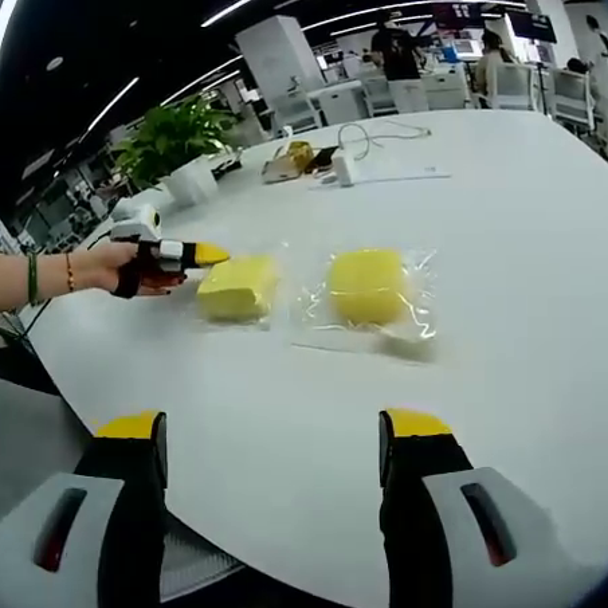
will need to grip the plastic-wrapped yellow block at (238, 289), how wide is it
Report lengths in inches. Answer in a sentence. The width across the plastic-wrapped yellow block at (238, 289) works out to 3.8 inches.
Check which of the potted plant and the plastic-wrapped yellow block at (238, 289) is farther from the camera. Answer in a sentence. Comparing the plastic-wrapped yellow block at (238, 289) and the potted plant, the more distant object is the potted plant.
